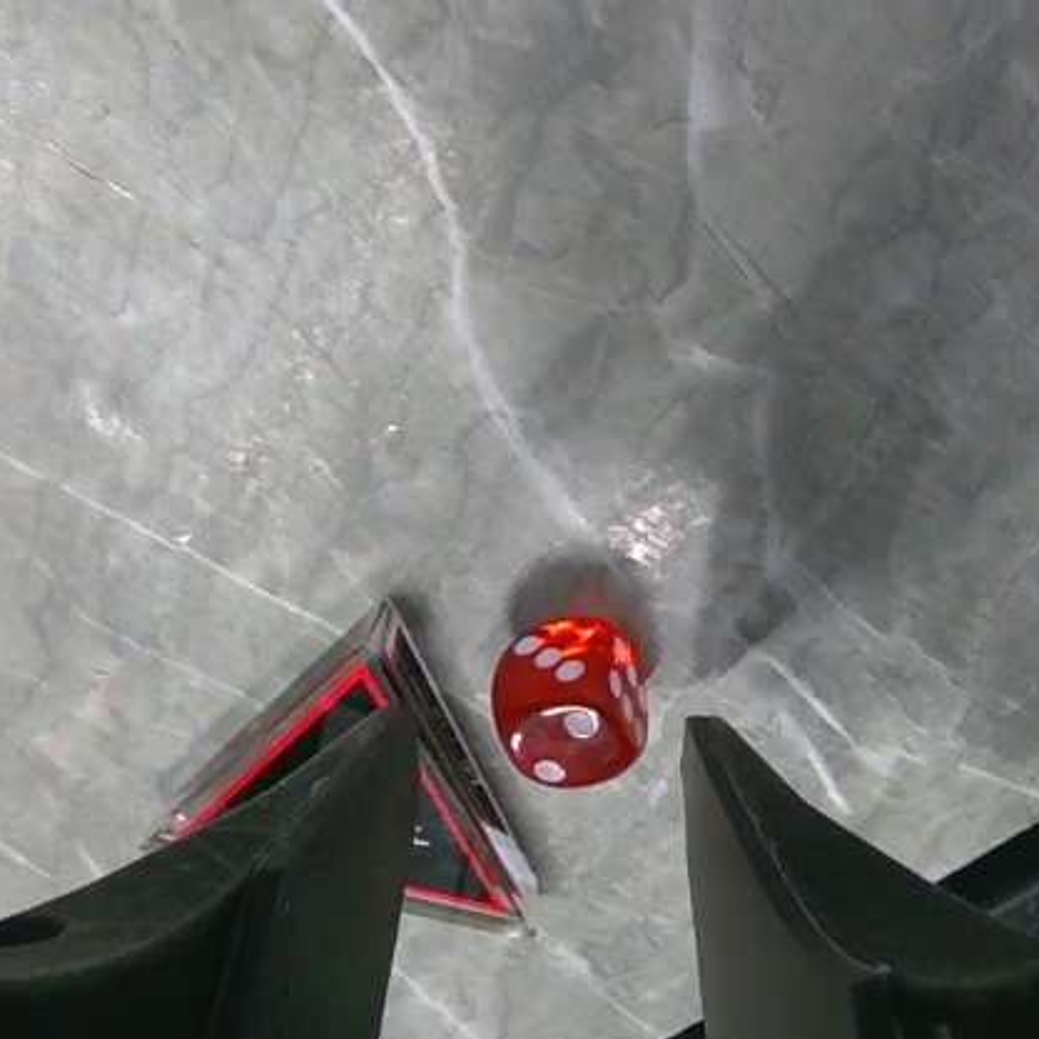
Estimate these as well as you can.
Q: camera to the triangular black-red marker distance pls
[A] 7.1 inches
[B] 4.3 inches
A: [A]
Q: is the red die thinner than 0.4 inches across
[A] No
[B] Yes
A: [A]
Q: If you stretched a string from the red die @ <571, 698> straight to the triangular black-red marker @ <469, 870>, how long would it be?
[A] 2.1 inches
[B] 1.0 inches
A: [A]
